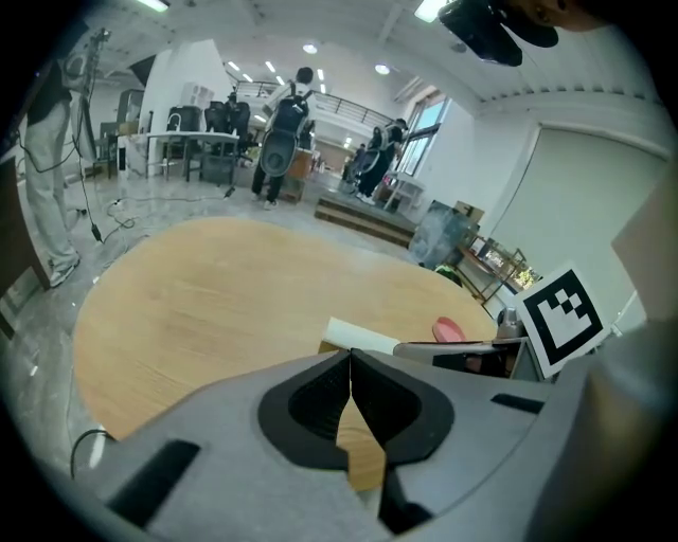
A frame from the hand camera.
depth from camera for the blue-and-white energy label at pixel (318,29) I can't find the blue-and-white energy label in this picture.
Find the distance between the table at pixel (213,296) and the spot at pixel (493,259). Estimated: 2.44 meters.
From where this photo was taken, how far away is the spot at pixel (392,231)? The depth is 2.40 meters.
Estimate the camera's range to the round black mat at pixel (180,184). I'd need a view that shows the round black mat, and this one doesn't.
